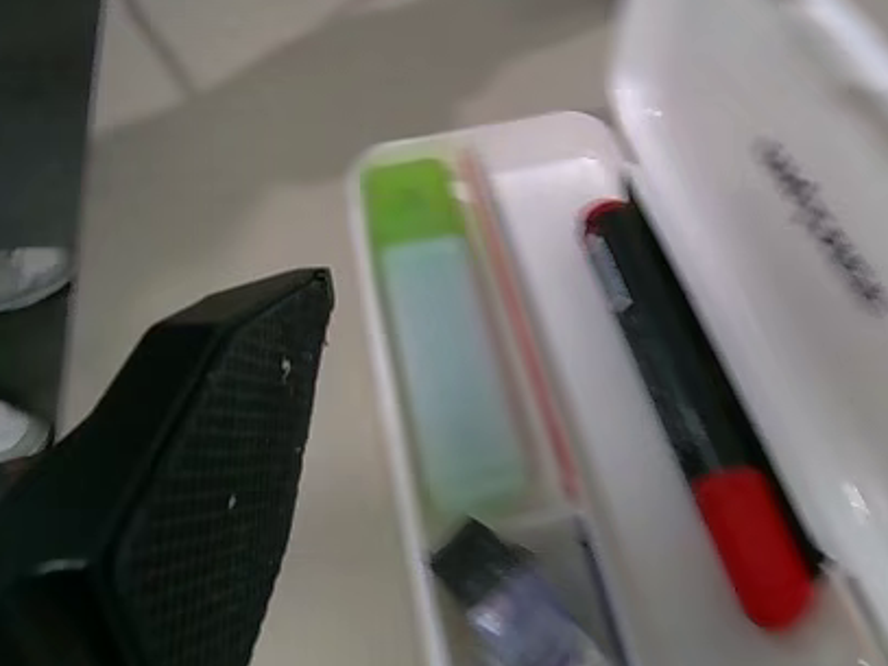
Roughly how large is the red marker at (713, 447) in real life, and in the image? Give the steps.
Real span ≈ 12.5 cm
Opposite edges: (607, 201), (790, 623)
Apparent span = √((790 − 607)² + (623 − 201)²) = 460 px
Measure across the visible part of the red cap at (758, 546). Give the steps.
Real span ≈ 1.7 cm
Opposite edges: (724, 562), (791, 531)
Apparent span = √((791 − 724)² + (562 − 531)²) = 74 px
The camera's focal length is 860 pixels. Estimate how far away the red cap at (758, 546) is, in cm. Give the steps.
Distance = focal length × real span / apparent span = 860 × 1.7 / 74 = 19.8 cm
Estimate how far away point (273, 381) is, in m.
0.08
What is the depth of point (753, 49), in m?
0.22
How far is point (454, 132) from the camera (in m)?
0.31
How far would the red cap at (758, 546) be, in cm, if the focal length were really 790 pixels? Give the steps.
Distance = focal length × real span / apparent span = 790 × 1.7 / 74 = 18.1 cm
